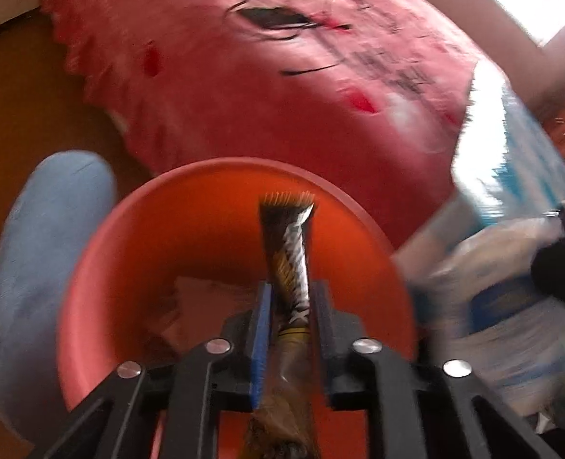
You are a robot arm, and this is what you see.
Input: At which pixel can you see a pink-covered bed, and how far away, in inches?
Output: (249,60), 11.9 inches
